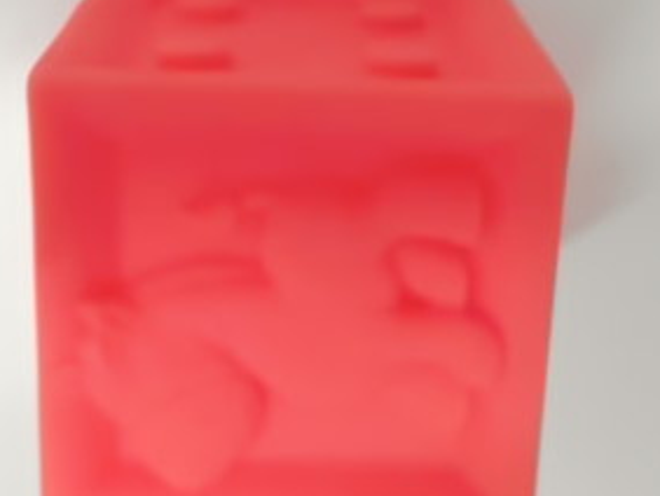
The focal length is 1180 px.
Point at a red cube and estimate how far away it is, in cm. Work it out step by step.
Pixel: (303, 162)
Edges: (37, 244), (554, 254)
Apparent size = sqrt((554 - 37)^2 + (254 - 244)^2) = 517 px
Real size ≈ 5.3 cm
Depth = focal length * real size / apparent size = 1180 * 5.3 / 517 = 12.1 cm
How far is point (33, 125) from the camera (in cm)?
11.9
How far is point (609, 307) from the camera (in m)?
0.179
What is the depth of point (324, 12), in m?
0.144
